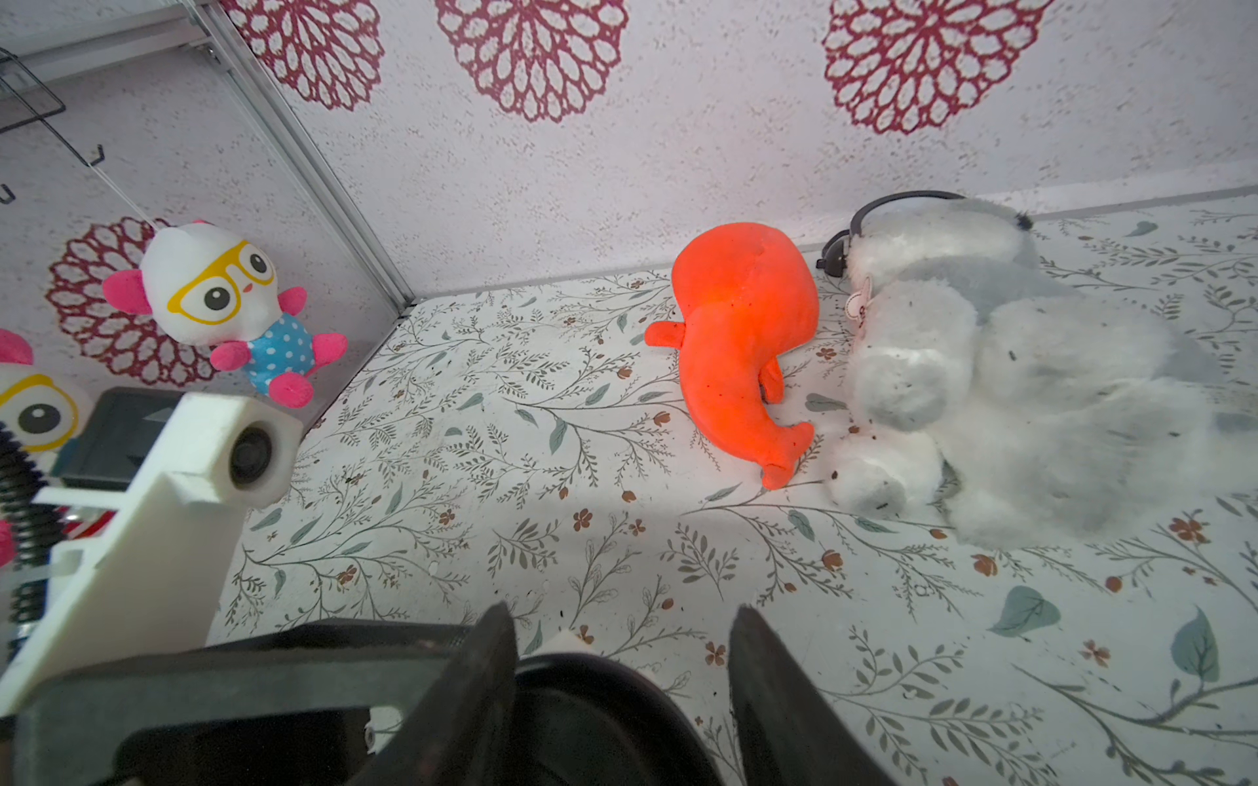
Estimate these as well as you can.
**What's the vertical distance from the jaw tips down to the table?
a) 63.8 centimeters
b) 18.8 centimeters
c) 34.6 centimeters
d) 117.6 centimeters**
b

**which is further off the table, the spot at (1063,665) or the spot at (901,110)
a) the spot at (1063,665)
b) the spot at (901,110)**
b

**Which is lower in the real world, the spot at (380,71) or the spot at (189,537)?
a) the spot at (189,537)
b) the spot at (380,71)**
a

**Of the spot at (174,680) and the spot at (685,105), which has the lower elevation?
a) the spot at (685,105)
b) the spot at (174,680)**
a

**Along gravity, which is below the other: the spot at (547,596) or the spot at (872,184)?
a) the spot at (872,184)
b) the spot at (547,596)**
b

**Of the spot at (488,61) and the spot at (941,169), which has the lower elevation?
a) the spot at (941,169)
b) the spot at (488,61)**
a

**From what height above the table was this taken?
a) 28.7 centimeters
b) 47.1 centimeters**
a

